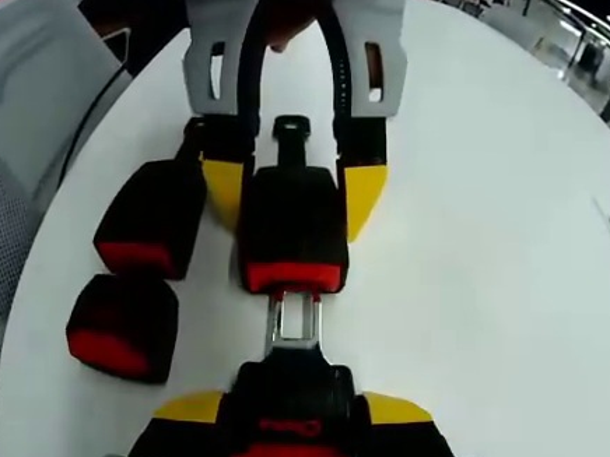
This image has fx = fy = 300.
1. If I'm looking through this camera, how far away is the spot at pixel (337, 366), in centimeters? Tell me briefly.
Looks like 11.5 cm.
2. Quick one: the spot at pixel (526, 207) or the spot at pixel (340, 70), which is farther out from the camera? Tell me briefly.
Probably the spot at pixel (526, 207).
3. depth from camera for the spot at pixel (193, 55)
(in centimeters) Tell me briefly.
The camera is 11.2 cm from the spot at pixel (193, 55).
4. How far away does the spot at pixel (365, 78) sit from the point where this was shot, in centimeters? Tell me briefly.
Close to 12.3 cm.
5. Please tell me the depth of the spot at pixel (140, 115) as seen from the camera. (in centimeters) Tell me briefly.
Looks like 25.3 cm.
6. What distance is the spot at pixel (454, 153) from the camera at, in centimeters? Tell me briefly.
That's 25.1 cm.
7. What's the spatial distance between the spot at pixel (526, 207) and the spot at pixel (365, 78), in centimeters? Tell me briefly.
Estimated: 21.2 cm.
